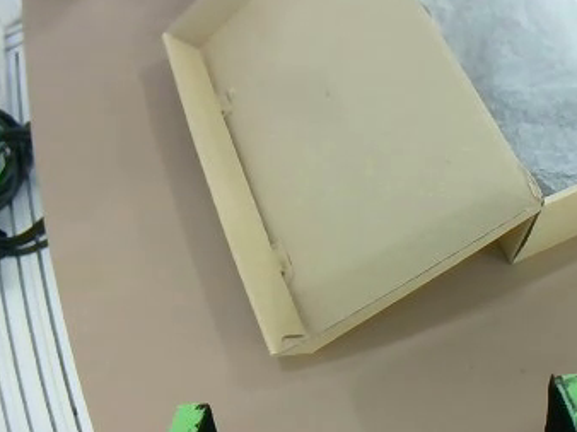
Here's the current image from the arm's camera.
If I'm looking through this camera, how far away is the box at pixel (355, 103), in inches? About 18.5 inches from the camera.
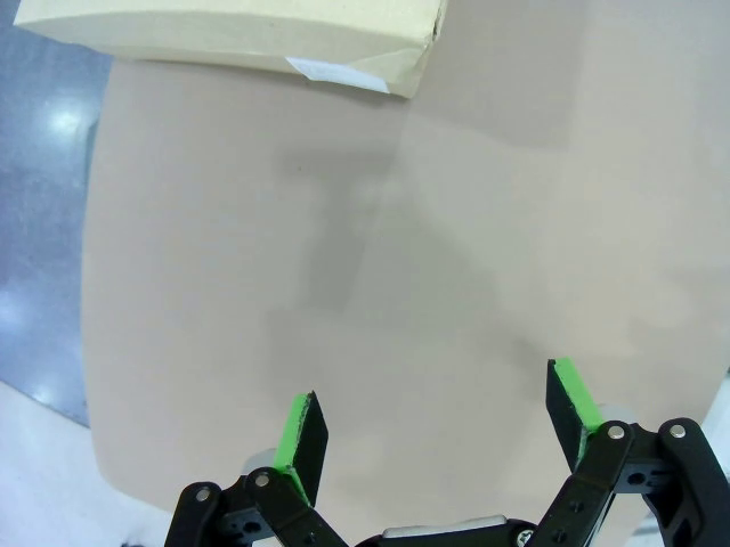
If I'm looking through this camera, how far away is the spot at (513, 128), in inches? About 10.0 inches from the camera.
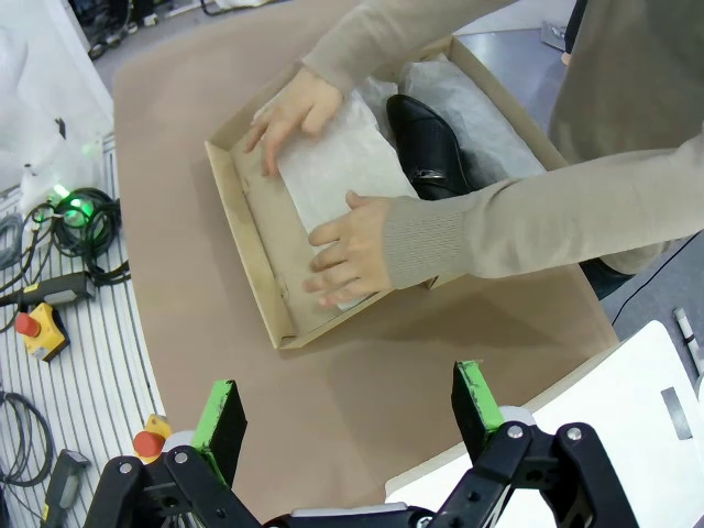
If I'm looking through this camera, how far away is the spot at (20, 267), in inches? About 24.4 inches from the camera.
